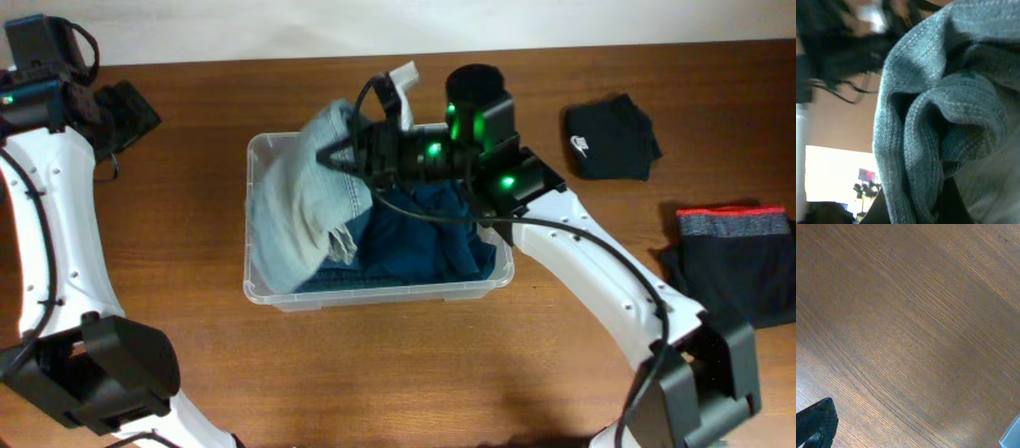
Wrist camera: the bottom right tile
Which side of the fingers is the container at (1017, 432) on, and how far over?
right by 0.134 m

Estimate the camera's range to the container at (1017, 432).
~0.332 m

